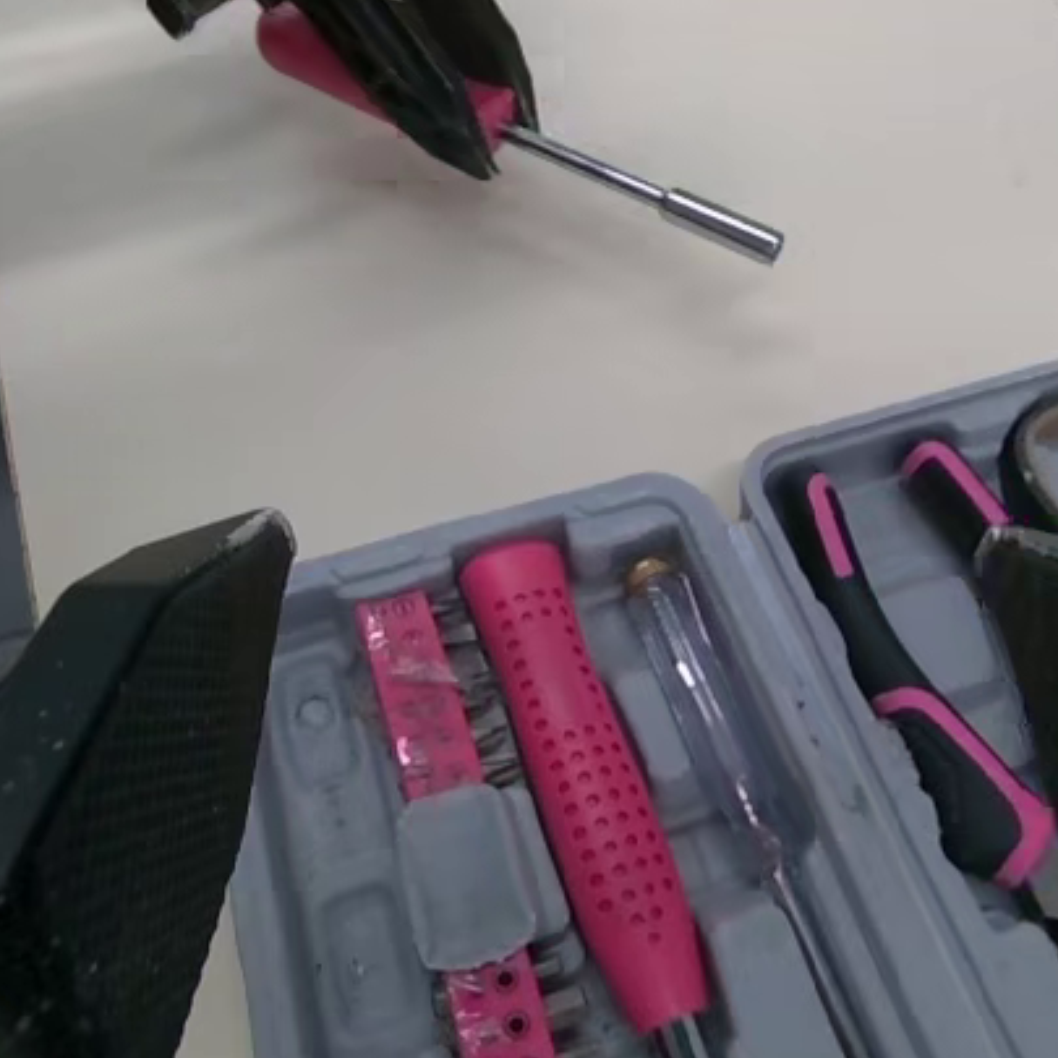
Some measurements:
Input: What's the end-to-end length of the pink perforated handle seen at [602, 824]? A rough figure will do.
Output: 10 cm
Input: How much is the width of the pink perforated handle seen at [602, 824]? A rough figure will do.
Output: 2 cm
